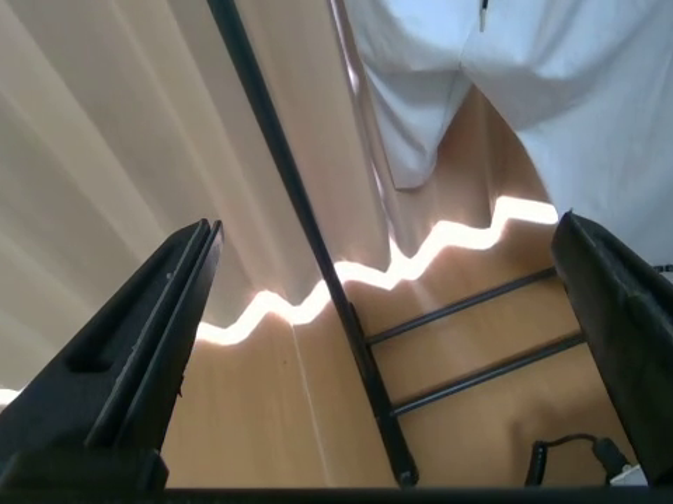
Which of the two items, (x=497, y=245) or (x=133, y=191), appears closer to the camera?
(x=133, y=191)

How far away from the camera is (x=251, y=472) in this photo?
84.8cm

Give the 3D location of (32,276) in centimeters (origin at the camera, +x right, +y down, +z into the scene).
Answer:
(-53.1, 4.3, 81.4)

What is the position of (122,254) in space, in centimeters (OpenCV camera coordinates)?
(-38.7, 0.3, 84.0)

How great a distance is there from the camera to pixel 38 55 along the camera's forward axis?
593mm

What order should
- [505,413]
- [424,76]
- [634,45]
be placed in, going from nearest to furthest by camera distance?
1. [634,45]
2. [424,76]
3. [505,413]

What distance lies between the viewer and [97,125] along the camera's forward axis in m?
0.669

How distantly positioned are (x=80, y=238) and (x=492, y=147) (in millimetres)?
779

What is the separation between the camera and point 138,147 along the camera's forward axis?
2.311 feet

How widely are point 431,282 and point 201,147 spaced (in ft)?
1.815

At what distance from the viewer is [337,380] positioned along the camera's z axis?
35.96 inches

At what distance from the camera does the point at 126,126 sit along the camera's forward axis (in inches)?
26.74

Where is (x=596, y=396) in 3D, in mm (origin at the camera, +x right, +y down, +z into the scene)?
(453, 253, 775)

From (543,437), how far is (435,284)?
0.363m

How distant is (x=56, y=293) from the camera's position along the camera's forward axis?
85.0cm

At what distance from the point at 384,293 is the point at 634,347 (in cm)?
91.9

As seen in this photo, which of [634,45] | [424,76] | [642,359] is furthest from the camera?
[424,76]

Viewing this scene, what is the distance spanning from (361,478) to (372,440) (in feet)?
0.214

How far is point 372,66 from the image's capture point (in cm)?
61.2

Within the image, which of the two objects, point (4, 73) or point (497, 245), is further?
point (497, 245)

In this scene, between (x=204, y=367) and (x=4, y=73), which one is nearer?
(x=4, y=73)

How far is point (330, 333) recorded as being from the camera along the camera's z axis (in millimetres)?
982

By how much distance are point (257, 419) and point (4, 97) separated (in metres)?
0.673
